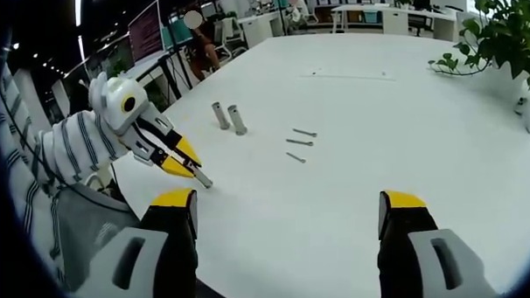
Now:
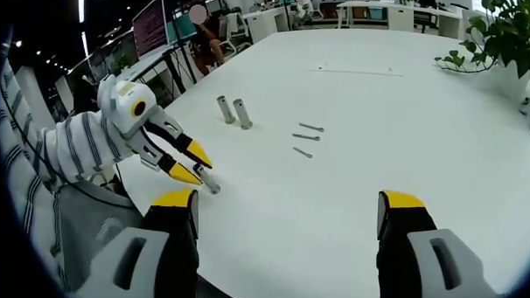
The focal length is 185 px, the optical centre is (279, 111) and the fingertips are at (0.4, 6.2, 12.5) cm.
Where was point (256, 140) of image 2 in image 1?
[251, 145]
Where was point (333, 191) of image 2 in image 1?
[327, 195]
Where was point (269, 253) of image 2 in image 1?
[266, 255]
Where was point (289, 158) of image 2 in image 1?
[284, 163]
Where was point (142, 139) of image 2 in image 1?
[134, 134]
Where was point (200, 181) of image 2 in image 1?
[194, 175]
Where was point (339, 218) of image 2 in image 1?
[335, 222]
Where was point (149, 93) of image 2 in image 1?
[140, 90]
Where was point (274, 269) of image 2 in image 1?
[270, 270]
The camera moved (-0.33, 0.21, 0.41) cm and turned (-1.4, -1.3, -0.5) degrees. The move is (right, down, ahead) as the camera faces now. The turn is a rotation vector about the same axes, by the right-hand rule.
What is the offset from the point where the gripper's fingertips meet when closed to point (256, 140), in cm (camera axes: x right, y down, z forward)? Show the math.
In image 1: (251, 145)
Lens distortion: small
Corrected for the turn = (251, 145) rotated by (1.4, 1.3, 0.5) degrees = (255, 140)
Parallax in x = 255 - 256 = -1 px, too small to triangulate
Depth by eye ≈ 35.4 cm
Right of the camera = (x - centre x) × depth / focal length = (256 - 279) × 35.4 / 185 = -4.4 cm
Down from the camera = (y - centre y) × depth / focal length = (140 - 111) × 35.4 / 185 = 5.5 cm
From the fingertips = (right, down, depth) - fingertips = (-4.4, 5.5, 35.4) - (0.4, 6.2, 12.5) = (-4.8, -0.7, 22.9) cm
Would the fingertips close on that exact spot? no
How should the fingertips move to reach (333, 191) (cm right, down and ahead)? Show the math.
In image 1: (327, 195)
Lens distortion: small
Corrected for the turn = (327, 195) rotated by (1.4, 1.3, 0.5) degrees = (330, 191)
Parallax in x = 330 - 333 = -3 px, too small to triangulate
Depth by eye ≈ 23.1 cm
Right of the camera ≈ 7.5 cm
Down from the camera ≈ 11.1 cm
From the fingertips = (right, down, depth) - fingertips = (7.5, 11.1, 23.1) - (0.4, 6.2, 12.5) = (7.1, 4.9, 10.6) cm
Would the fingertips close on that exact spot? no
